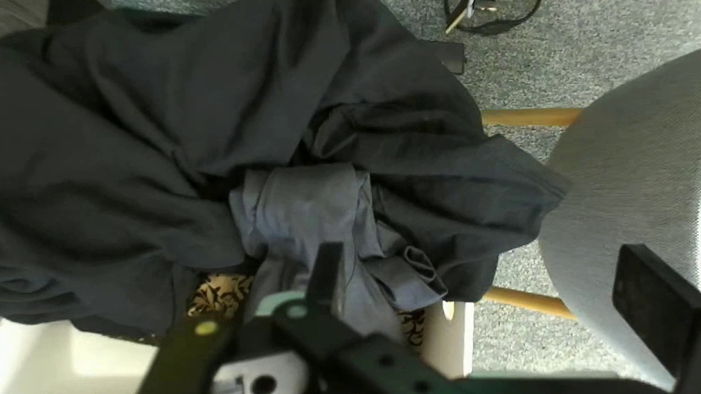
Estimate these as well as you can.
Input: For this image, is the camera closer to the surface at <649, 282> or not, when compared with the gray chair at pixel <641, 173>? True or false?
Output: True.
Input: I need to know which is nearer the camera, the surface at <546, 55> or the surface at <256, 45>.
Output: The surface at <256, 45>.
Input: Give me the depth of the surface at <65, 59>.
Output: Approximately 30.9 cm.
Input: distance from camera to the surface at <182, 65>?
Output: Approximately 31.6 cm.
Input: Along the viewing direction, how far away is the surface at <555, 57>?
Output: Approximately 132.4 cm.
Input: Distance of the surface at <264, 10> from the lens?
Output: Approximately 32.5 cm.
